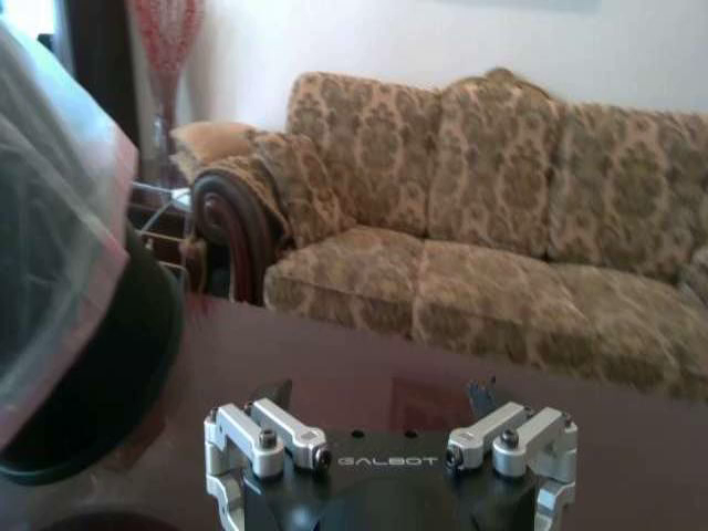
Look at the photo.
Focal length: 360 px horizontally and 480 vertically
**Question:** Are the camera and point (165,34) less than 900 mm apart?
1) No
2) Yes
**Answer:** 1) No

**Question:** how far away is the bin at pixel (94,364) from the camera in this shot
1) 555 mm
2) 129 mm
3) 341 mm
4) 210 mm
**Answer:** 3) 341 mm

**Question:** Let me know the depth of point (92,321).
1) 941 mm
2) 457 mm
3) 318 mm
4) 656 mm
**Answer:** 3) 318 mm

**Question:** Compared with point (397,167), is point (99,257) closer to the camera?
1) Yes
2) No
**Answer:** 1) Yes

